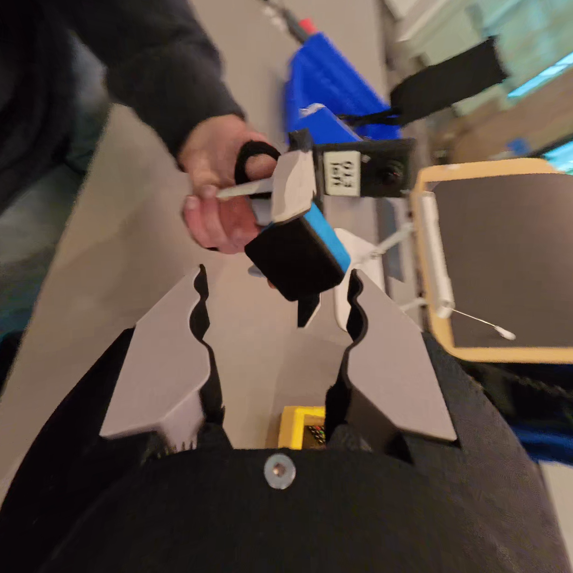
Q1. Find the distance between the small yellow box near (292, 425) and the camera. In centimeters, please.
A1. 31.1

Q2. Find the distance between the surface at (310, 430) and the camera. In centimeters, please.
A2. 35.6

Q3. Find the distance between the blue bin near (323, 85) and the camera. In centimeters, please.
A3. 60.9

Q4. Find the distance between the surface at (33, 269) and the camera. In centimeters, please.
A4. 27.4

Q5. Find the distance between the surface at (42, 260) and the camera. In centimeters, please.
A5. 27.9

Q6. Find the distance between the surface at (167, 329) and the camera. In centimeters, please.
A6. 8.6

